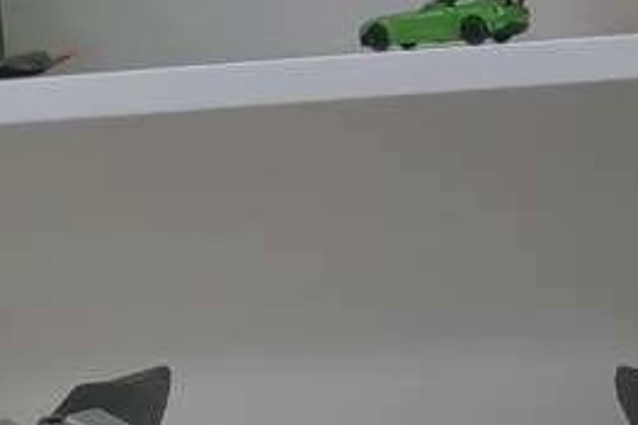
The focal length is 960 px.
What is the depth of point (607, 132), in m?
0.635
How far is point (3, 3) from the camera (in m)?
0.632
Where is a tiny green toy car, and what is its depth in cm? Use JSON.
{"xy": [469, 18], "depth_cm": 43.7}
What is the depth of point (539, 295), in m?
0.649
